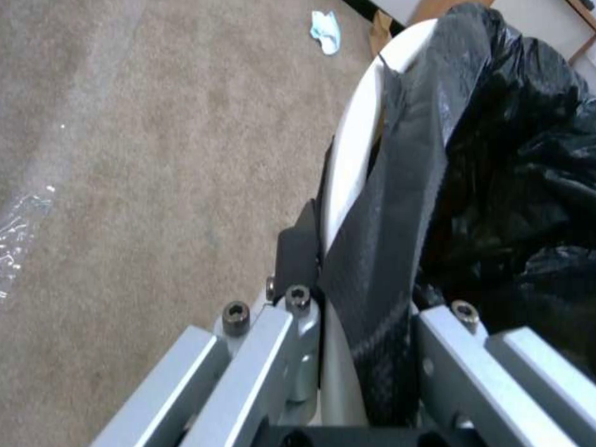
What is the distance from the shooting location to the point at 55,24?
55.2cm

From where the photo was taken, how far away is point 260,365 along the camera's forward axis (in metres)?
0.072

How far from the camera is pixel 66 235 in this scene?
16.81 inches

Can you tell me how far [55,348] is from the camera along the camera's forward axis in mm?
373

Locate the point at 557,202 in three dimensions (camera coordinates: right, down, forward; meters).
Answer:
(0.147, -0.009, 0.173)

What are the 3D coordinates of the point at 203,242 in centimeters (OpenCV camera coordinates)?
(-15.9, 2.4, 52.0)

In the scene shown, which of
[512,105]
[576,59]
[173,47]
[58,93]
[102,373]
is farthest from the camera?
[576,59]

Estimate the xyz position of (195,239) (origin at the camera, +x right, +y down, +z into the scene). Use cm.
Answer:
(-17.1, 2.0, 51.7)

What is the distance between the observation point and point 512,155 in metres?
0.180

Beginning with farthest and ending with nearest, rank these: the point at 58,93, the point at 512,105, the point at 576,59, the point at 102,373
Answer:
the point at 576,59 > the point at 58,93 > the point at 102,373 > the point at 512,105

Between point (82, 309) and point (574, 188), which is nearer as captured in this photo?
point (574, 188)

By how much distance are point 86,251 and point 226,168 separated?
0.259m

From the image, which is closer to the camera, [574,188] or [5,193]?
[574,188]

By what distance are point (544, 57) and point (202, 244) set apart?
0.471 meters

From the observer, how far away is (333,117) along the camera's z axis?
84.7 centimetres

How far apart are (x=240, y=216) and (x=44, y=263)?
29.0cm

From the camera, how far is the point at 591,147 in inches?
6.49

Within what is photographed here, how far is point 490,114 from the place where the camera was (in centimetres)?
16.8

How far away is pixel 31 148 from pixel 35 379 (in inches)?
10.01

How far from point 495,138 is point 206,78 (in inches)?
24.75

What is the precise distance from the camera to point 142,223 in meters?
0.484

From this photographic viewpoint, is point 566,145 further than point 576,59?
No

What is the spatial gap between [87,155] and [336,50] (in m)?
0.774
